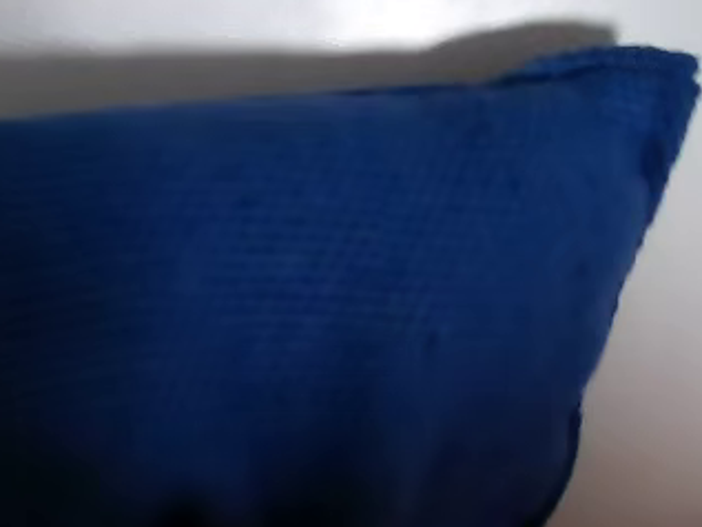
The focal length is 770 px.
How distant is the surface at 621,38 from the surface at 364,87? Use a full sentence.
The 3D distance between the surface at 364,87 and the surface at 621,38 comes to 3.4 cm.

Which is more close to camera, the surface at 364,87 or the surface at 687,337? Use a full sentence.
Of the surface at 364,87 and the surface at 687,337, the lower depth value goes to the surface at 364,87.

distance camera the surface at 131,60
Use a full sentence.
Seen from the camera, the surface at 131,60 lies at a depth of 8.8 cm.

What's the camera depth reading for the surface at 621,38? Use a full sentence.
From the viewpoint of this photo, the surface at 621,38 is 10.5 cm away.

